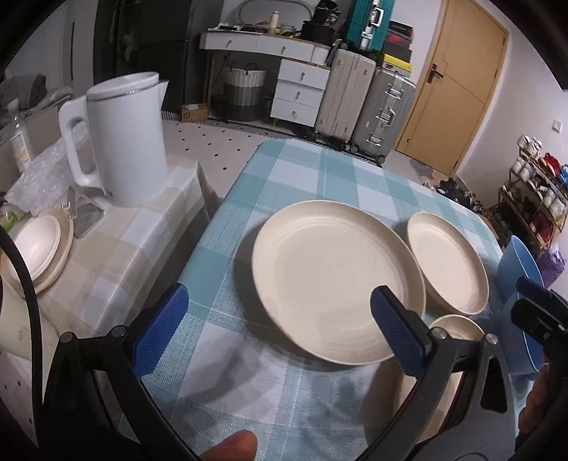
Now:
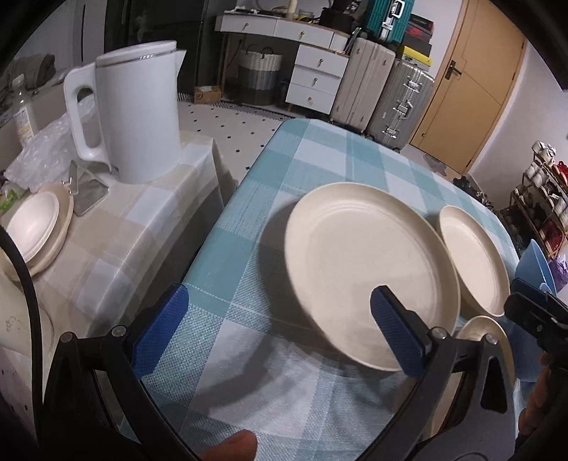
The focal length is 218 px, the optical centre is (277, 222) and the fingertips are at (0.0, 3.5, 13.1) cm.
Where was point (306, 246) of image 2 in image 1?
[274, 261]
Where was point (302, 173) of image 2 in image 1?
[275, 194]
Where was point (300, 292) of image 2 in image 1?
[267, 301]
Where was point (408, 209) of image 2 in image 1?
[375, 220]
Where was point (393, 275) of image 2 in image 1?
[359, 282]
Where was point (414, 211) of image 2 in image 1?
[380, 222]
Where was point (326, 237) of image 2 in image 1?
[292, 251]
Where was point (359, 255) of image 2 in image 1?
[324, 265]
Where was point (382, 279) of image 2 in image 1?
[348, 285]
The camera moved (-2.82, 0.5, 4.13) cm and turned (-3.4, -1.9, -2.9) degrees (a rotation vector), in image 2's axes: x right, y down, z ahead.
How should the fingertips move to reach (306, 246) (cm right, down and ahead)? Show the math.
Match in image 1: (274, 261)
Lens distortion: small
With the camera's turn undone = (274, 261) rotated by (3.4, 1.9, 2.9) degrees = (280, 248)
Disparity in x = 280 - 306 = -26 px
Pixels from centre = 280 - 277 = 3 px
Depth = (focal length * move right - pixels from centre * move ahead) / disparity = (218 * (-2.82) - 3 * 4.13) / (-26) = (-614.76 - 12.39) / (-26) = -627.15 / (-26) = 24.1 cm
Right of the camera = (x - centre x) * depth / focal length = (306 - 277) * 24.1 / 218 = 3.2 cm
Down from the camera = (y - centre y) * depth / focal length = (246 - 222) * 24.1 / 218 = 2.7 cm
From the fingertips = (right, down, depth) - fingertips = (3.2, 2.7, 24.1) - (0.0, 3.5, 13.1) = (3.2, -0.8, 11.0) cm
Between the fingers? no
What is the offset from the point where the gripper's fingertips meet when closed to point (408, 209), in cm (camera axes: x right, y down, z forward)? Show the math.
Match in image 1: (375, 220)
Lens distortion: too large to triangulate
Depth ~ 28.7 cm
Right of the camera ~ 19.9 cm
Down from the camera ~ -2.1 cm
From the fingertips = (right, down, depth) - fingertips = (19.9, -2.1, 28.7) - (0.0, 3.5, 13.1) = (19.9, -5.6, 15.6) cm
Between the fingers? no
